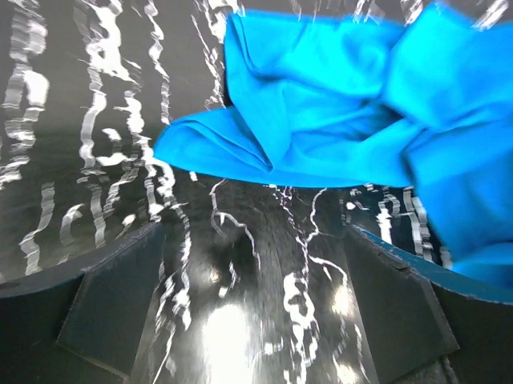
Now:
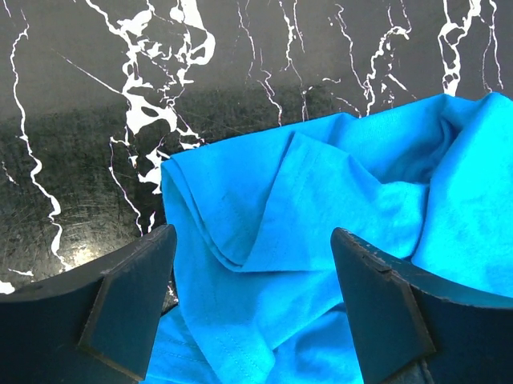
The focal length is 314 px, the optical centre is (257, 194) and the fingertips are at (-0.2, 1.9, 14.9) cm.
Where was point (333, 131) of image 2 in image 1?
[336, 26]
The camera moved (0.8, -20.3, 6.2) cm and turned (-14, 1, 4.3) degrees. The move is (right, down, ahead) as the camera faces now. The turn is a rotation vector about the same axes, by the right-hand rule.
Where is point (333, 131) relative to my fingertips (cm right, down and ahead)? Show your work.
Same point in image 1: (336, 26)
Lens distortion: small
With the camera's turn undone = (336, 26) rotated by (14, -1, -4.3) degrees = (326, -96)
Parallax in y = -96 − 131 = -227 px
Pixels from centre = -96 − 194 = -290 px
Depth = (focal length × move down − pixels from centre × move ahead) ÷ parallax = (314 × (-20.3) − (-290) × 6.2) ÷ (-227) = (-6374.2 − (-1798)) ÷ (-227) = -4576.2 ÷ (-227) = 20.2 cm
Right of the camera = (x − centre x) × depth ÷ focal length = (333 − 257) × 20.2 ÷ 314 = 4.9 cm
Down from the camera = (y − centre y) × depth ÷ focal length = (131 − 194) × 20.2 ÷ 314 = -4.1 cm
Offset = (right, down, depth) − fingertips = (4.9, -4.1, 20.2) − (-0.2, 1.9, 14.9) = (5.1, -6.0, 5.3) cm
Between the fingers? no
